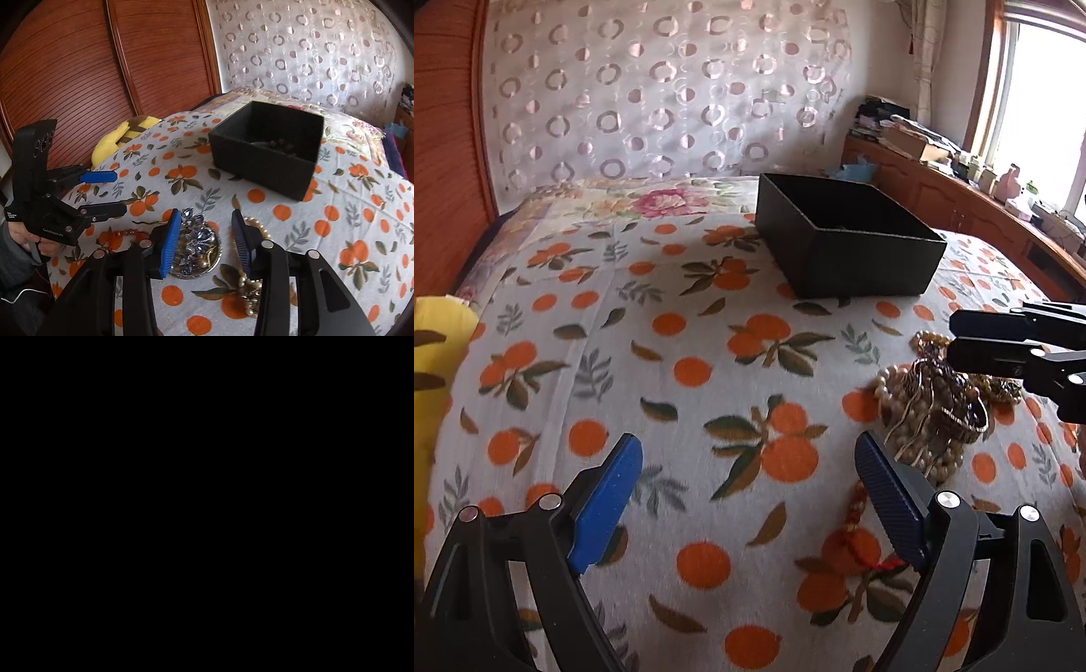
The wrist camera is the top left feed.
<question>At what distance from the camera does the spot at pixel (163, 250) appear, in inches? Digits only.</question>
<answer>2.8</answer>
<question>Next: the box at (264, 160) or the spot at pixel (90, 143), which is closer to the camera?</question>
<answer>box at (264, 160)</answer>
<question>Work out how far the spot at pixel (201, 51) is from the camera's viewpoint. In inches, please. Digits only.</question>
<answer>38.4</answer>
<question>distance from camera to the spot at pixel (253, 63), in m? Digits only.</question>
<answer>1.607</answer>
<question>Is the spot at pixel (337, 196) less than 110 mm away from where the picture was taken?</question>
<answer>no</answer>
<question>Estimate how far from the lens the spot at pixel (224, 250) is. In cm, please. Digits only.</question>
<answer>13.8</answer>
